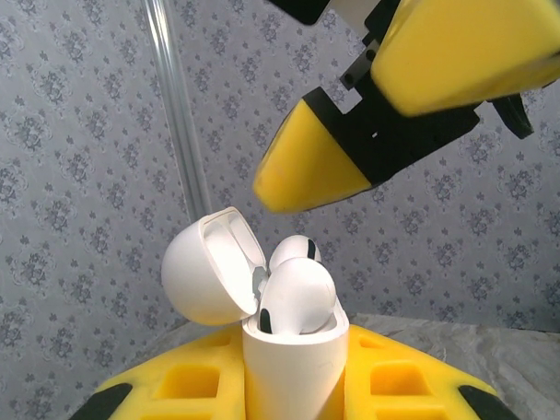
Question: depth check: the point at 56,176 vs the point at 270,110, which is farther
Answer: The point at 270,110.

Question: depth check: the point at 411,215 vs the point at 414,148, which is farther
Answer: The point at 411,215.

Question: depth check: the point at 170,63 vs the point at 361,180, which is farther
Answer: The point at 170,63.

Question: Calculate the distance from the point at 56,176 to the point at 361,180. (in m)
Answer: ~0.563 metres.

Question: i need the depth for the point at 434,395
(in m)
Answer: ~0.059 metres.

